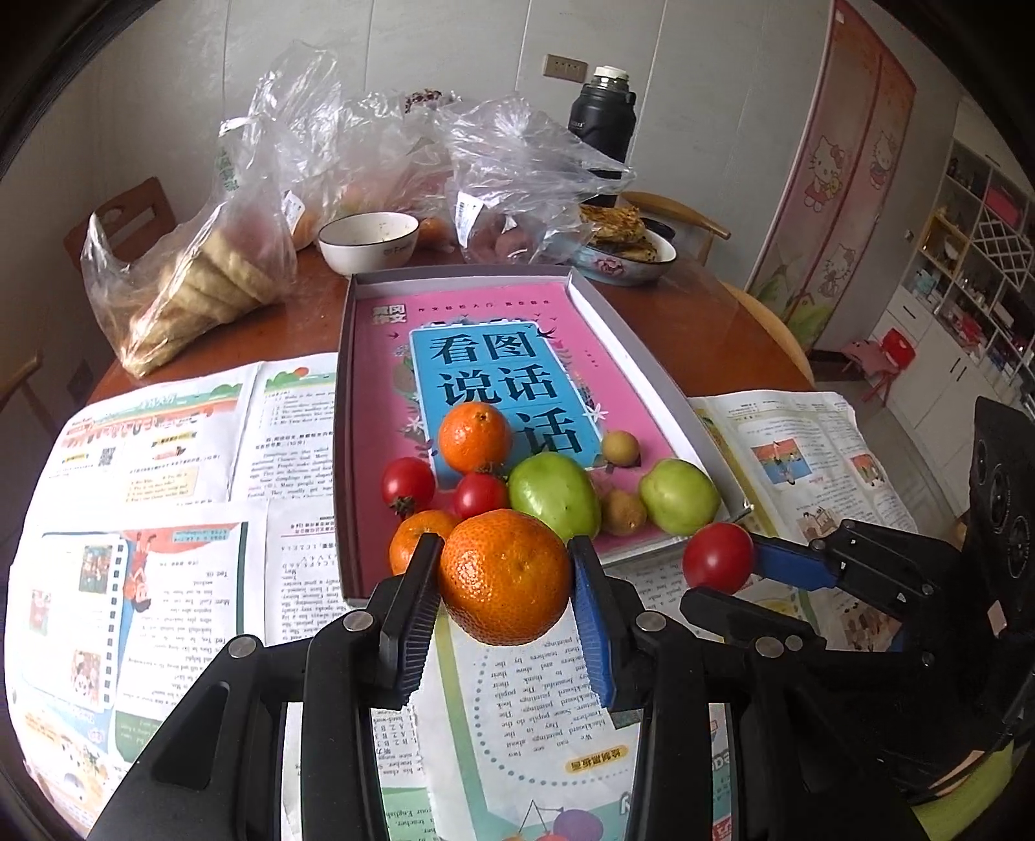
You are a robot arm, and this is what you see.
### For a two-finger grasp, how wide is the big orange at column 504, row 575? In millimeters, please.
36 millimeters.

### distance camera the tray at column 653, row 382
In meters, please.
0.293 meters.

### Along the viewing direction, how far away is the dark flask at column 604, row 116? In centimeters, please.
43.2 centimeters.

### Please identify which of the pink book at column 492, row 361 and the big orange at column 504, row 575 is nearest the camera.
The big orange.

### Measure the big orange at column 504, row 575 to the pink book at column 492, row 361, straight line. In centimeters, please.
23.4 centimeters.

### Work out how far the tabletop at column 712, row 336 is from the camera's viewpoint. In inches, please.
16.6 inches.

